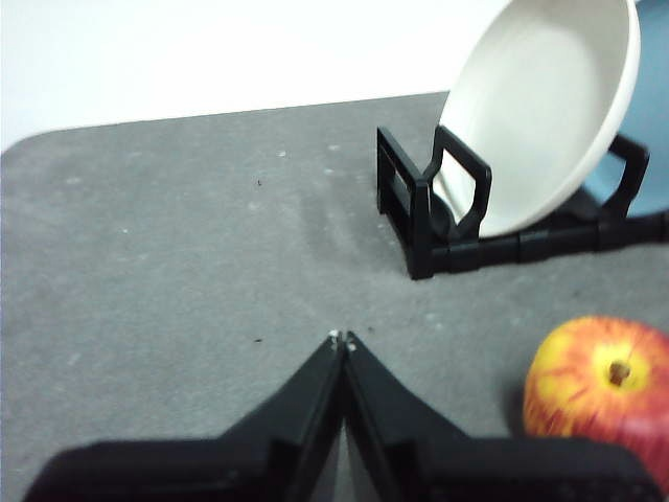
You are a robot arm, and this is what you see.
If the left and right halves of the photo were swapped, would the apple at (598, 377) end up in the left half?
yes
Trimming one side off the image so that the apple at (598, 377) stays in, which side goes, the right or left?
left
